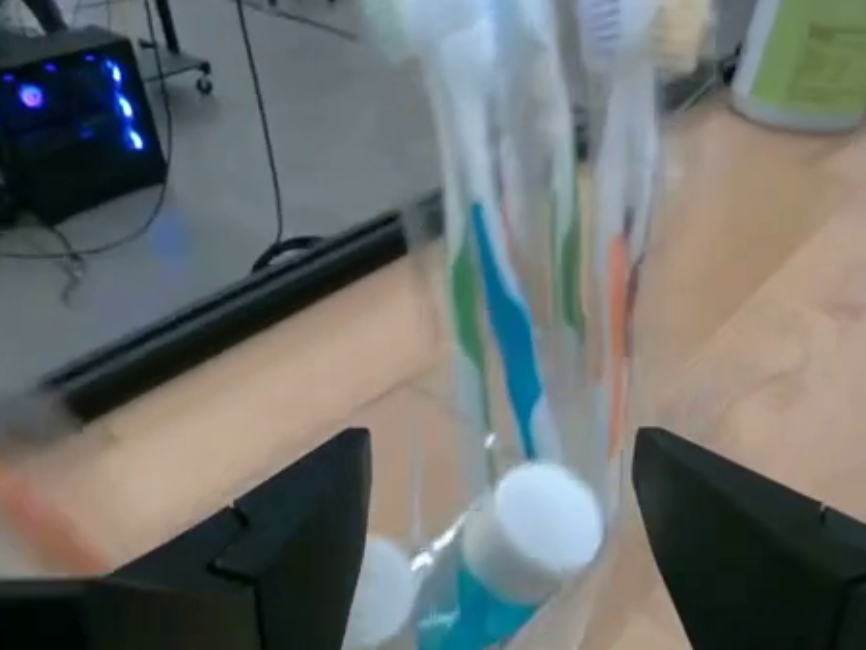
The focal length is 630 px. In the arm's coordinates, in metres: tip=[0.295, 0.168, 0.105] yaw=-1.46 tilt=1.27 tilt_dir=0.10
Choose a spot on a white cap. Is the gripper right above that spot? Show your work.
White cap: at (535, 529)
Spot straight below the gripper: (493, 508)
Offset right in the image ~ 0.008 m
Offset up in the image ~ -0.003 m
Image right, in the arm's axes = (cos(yaw), sin(yaw)) = (cos(-1.46), sin(-1.46)) = (0.111, -0.994)
Image up, in the arm's axes = (-sin(yaw), cos(yaw)) = (0.994, 0.111)
Move = offset right * image right + offset up * image up = 0.008 * (0.111, -0.994) + (-0.003) * (0.994, 0.111) = (-0.002, -0.008) m
New position = tip + move = (0.295, 0.168) + (-0.002, -0.008) = (0.293, 0.160) m
Length of the move = sqrt((-0.002)**2 + (-0.008)**2) = 0.008 m
Lined up (within 0.02 m)? 0.008 < 0.02, so yes
